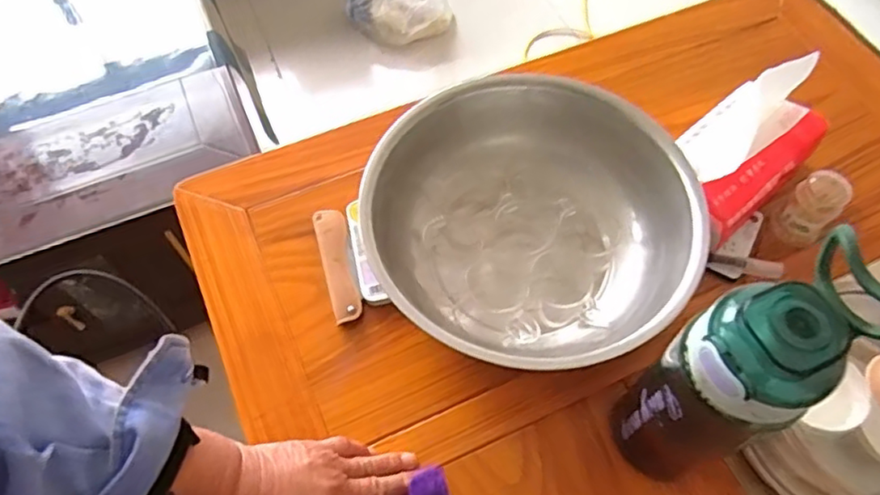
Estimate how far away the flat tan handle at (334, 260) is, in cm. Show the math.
Edges: (325, 209), (351, 321)
Physical size ≈ 10.7 cm
Apparent size = √((351 - 325)² + (321 - 209)²) = 115 px
Focal length ≈ 630 px
Depth = focal length × physical size / apparent size = 630 × 10.7 / 115 = 58.6 cm
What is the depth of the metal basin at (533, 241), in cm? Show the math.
Edges: (360, 227), (711, 227)
Physical size ≈ 31.4 cm
Apparent size = 711 - 360 = 351 px
Depth = focal length × physical size / apparent size = 630 × 31.4 / 351 = 56.4 cm
